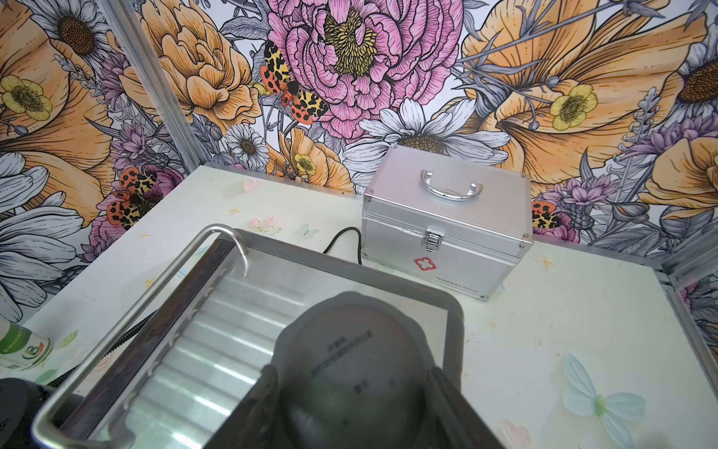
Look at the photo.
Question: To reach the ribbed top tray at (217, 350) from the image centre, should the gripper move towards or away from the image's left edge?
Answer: towards

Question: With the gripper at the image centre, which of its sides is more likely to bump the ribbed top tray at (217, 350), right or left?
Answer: left

